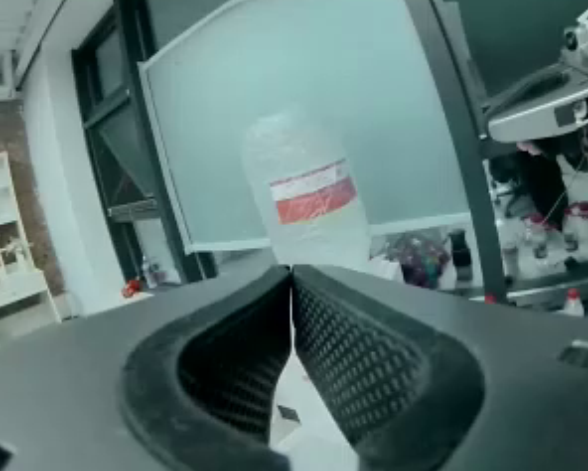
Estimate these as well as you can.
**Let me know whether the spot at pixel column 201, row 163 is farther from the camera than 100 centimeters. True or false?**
true

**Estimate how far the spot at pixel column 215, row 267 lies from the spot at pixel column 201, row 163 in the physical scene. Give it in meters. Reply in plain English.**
The distance separating the spot at pixel column 201, row 163 and the spot at pixel column 215, row 267 is roughly 0.742 meters.

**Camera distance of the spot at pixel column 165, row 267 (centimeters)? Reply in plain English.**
Along the camera's viewing axis, the spot at pixel column 165, row 267 is 241.1 centimeters out.

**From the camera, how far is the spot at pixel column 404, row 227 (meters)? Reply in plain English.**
Looking through the camera, the spot at pixel column 404, row 227 is about 1.226 meters away.

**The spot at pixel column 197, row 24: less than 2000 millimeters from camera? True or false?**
true

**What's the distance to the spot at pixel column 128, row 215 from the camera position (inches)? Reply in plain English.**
The spot at pixel column 128, row 215 sits 86.3 inches from the camera.

